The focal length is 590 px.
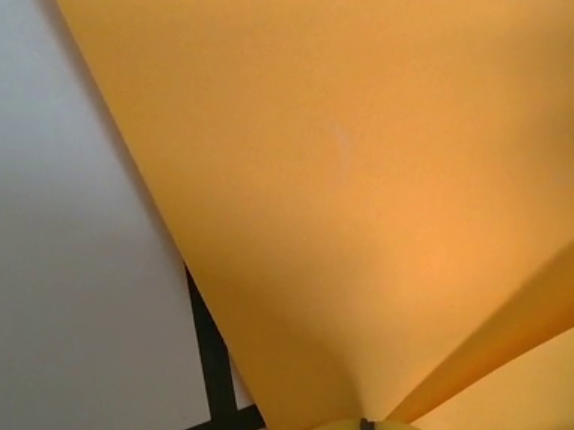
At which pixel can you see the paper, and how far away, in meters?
(361, 143), 0.094 meters

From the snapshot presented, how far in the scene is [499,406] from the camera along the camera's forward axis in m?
0.109

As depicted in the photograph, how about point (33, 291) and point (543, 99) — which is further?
point (543, 99)

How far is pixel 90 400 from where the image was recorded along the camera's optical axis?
0.076 m

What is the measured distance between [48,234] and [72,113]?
15mm

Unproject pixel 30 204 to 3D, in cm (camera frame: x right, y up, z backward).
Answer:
(-3.0, 0.1, -7.3)

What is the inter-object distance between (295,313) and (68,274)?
3.2cm

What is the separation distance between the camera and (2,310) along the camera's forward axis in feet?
0.236

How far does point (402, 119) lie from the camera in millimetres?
98

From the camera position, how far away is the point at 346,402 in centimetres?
9.4

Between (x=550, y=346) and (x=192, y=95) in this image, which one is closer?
(x=192, y=95)

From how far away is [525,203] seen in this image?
113mm

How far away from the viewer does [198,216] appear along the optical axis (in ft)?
0.269

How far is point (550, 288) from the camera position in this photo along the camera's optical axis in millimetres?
117

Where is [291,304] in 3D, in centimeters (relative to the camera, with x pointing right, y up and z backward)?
(0.1, -1.3, -8.9)

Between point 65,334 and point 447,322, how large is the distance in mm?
63

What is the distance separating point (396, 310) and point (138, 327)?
0.138 ft
